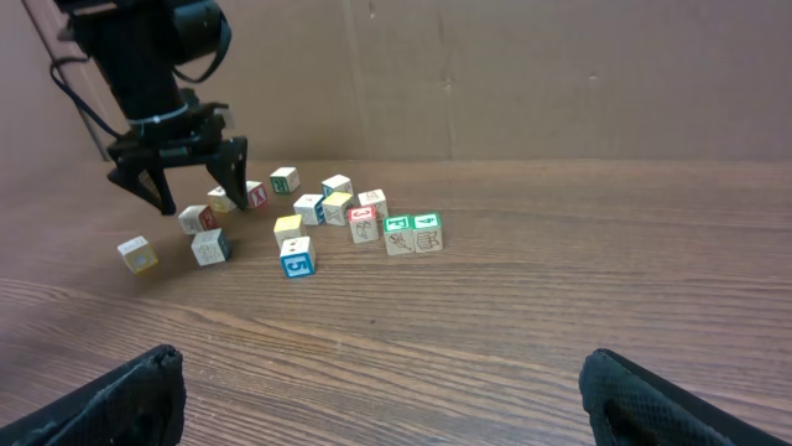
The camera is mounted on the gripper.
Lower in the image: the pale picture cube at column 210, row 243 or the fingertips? The fingertips.
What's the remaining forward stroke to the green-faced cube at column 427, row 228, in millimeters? Roughly 308mm.
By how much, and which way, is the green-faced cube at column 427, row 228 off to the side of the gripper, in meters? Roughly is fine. Right: 0.03m.
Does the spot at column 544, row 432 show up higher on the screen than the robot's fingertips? No.
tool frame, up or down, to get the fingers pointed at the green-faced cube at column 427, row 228 Down.
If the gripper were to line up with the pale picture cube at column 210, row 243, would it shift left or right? Left.
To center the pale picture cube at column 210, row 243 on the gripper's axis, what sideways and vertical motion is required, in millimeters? Left: 210mm, down: 142mm.
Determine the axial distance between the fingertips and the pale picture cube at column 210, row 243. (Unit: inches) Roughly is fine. Roughly 13in.
